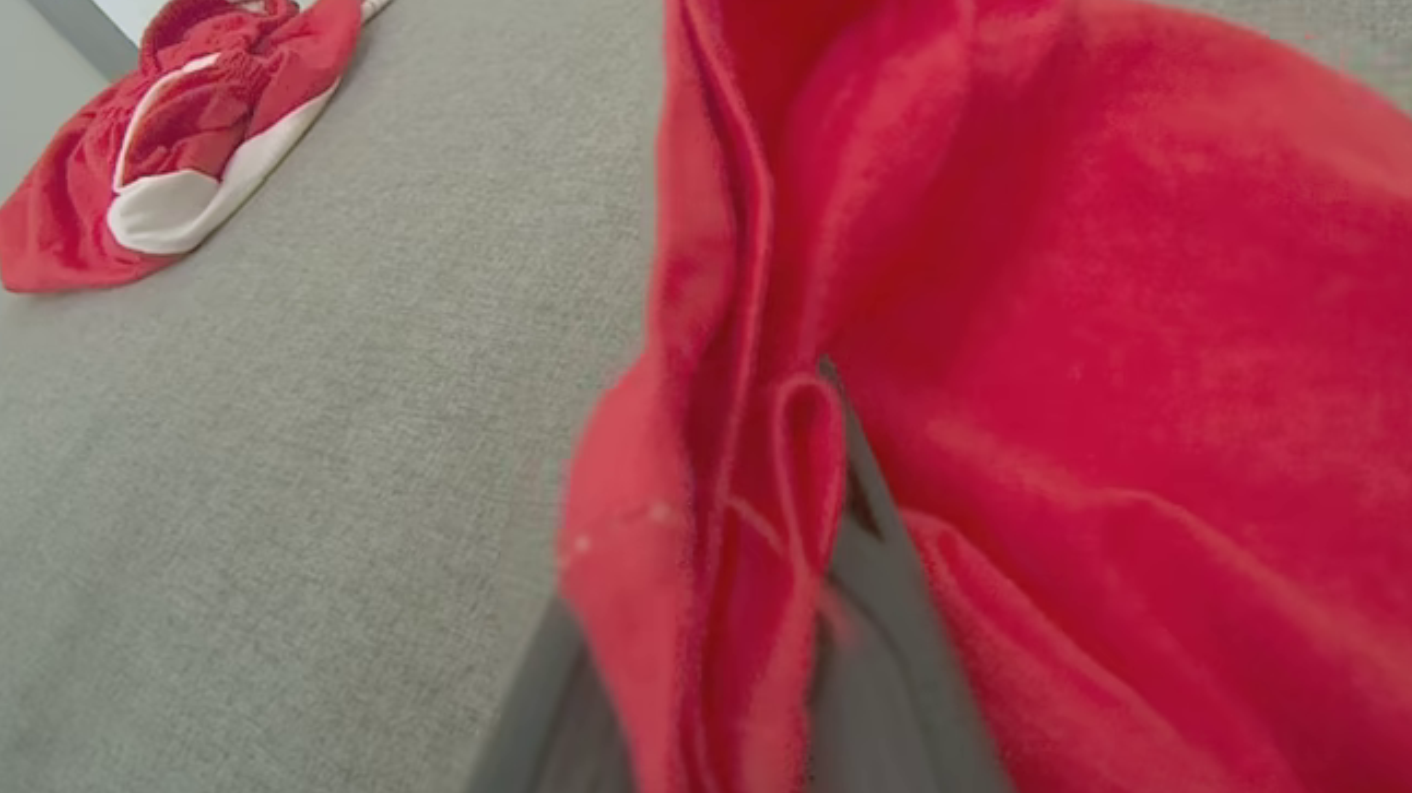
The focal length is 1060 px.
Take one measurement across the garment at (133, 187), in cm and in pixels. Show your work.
Actual size ≈ 16.4 cm
Edges: (46, 291), (292, 1)
Size in the image = √((292 − 46)² + (291 − 1)²) = 380 px
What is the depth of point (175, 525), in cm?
28.8
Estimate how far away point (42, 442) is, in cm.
35.8
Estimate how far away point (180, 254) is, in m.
0.39
